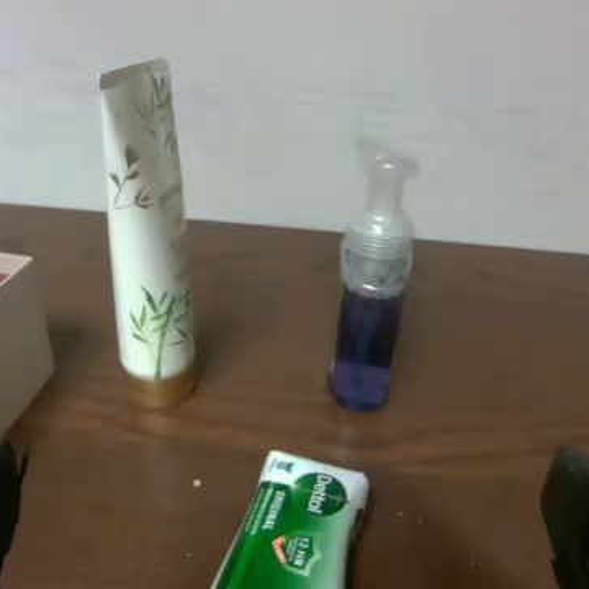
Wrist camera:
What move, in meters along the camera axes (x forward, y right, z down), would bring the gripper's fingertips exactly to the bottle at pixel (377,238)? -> [0.219, 0.058, -0.067]
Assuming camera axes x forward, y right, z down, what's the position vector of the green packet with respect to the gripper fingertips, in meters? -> [0.142, 0.005, 0.080]
